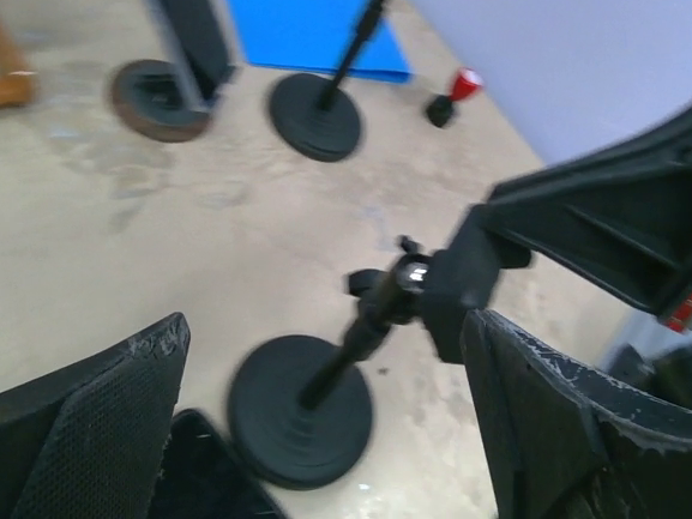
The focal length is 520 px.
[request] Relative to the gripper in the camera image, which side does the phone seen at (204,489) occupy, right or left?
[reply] left
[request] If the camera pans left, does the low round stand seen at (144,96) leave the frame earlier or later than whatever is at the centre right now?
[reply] later
